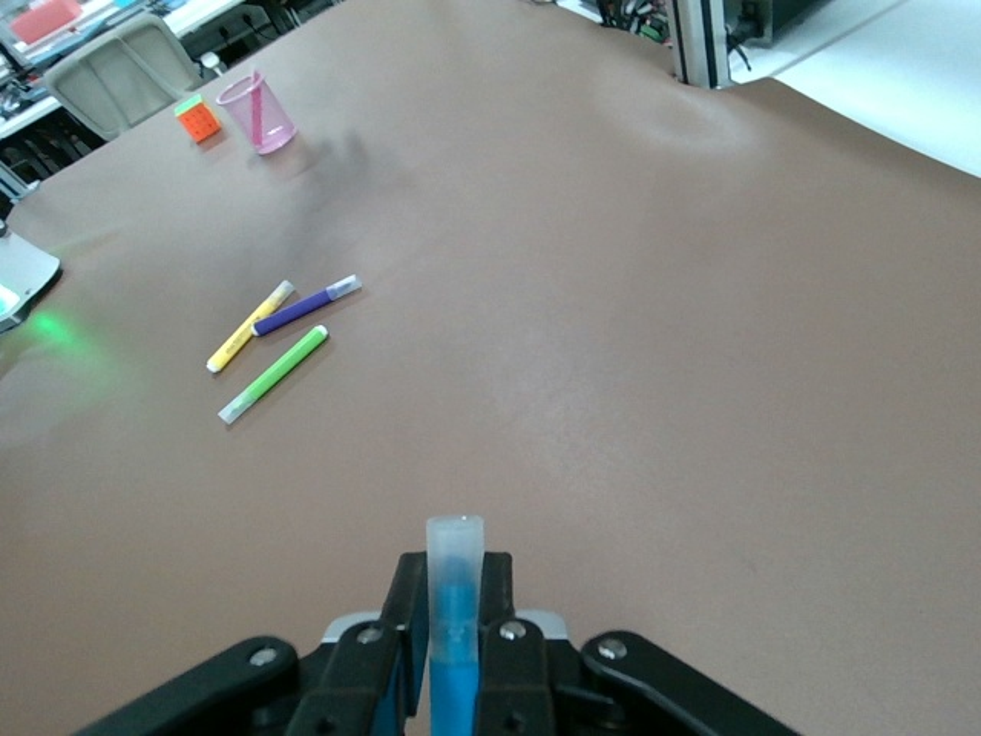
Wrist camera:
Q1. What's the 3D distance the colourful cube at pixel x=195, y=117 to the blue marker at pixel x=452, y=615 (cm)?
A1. Approximately 130.7 cm

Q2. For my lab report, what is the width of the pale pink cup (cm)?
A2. Approximately 7.7 cm

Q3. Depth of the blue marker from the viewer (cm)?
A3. Approximately 14.2 cm

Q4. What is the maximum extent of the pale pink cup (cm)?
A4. Approximately 13.8 cm

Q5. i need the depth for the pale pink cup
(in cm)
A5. Approximately 96.0 cm

